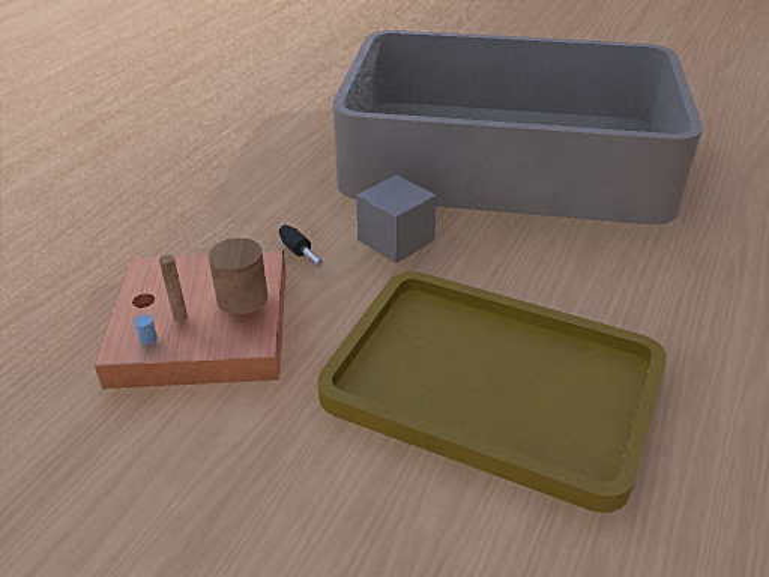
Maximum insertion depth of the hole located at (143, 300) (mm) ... 5
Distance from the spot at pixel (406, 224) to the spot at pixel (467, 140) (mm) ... 64
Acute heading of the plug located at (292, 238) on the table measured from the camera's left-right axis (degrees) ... 55
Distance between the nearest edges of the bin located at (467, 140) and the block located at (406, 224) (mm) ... 17
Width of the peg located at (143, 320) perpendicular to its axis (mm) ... 8
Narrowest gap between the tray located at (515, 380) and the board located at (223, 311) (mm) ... 20
